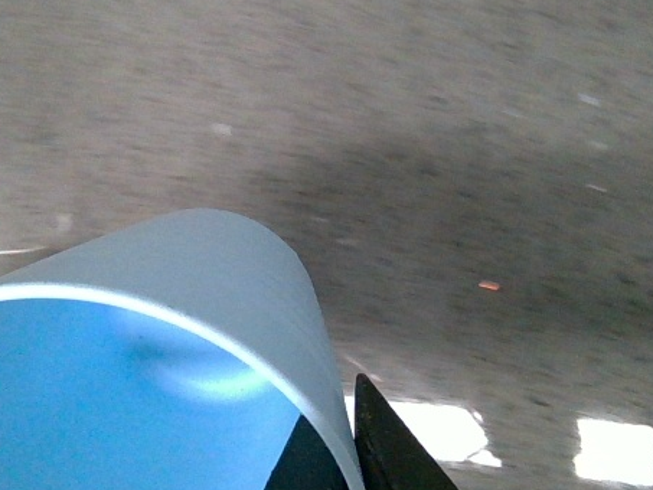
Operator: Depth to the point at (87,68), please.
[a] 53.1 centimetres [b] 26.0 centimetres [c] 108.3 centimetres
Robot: [b]
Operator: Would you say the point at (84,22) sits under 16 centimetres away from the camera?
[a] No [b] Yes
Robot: [a]
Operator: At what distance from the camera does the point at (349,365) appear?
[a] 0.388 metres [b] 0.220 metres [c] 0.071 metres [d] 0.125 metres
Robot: [b]
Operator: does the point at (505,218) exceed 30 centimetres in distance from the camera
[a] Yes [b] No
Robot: [b]
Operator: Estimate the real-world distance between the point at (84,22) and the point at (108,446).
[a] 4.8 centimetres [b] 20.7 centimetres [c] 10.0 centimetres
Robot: [b]
